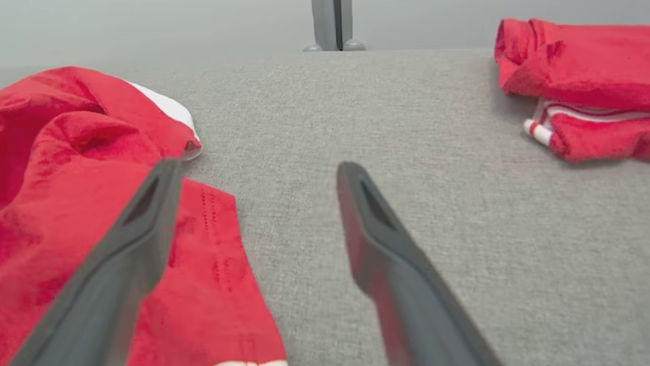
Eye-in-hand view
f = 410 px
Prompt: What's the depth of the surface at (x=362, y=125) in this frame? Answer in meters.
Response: around 0.291 m

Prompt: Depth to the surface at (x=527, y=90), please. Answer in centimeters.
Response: around 26.7 cm

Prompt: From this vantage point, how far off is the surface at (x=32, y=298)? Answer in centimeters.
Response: around 17.3 cm

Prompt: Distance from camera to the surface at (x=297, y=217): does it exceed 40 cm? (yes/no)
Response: no

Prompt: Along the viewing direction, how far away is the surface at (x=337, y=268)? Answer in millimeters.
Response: around 203 mm

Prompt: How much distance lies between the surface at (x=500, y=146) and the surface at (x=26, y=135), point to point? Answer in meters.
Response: around 0.304 m

